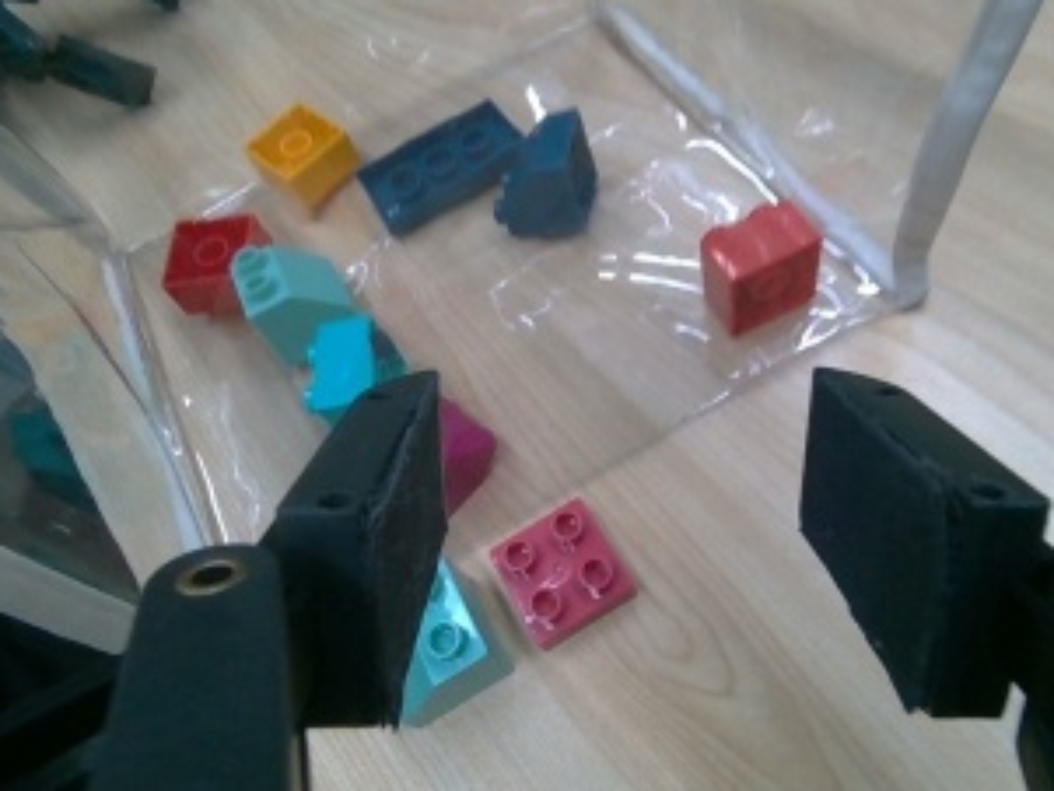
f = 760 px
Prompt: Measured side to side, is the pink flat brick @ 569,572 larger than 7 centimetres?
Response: No

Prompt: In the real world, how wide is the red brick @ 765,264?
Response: 3.9 centimetres

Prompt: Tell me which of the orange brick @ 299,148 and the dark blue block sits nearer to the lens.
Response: The dark blue block

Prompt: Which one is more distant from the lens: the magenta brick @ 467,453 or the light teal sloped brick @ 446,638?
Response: The magenta brick

